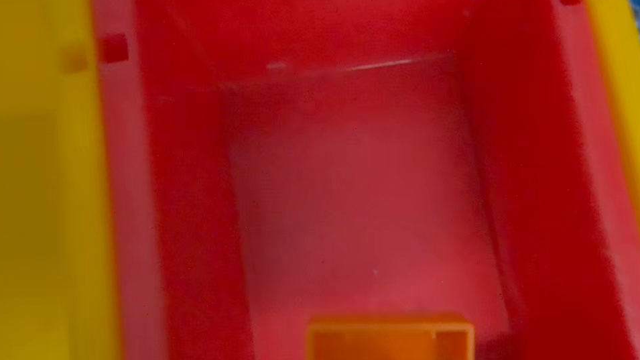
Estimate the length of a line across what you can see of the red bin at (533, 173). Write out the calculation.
True span ~ 11.8 cm
Edges: (116, 245), (630, 199)
Apparent span = sqrt((630 - 116)**2 + (245 - 199)**2) = 516 px
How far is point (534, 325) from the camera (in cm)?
15.6
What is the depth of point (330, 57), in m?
0.18
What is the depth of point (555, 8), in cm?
11.5
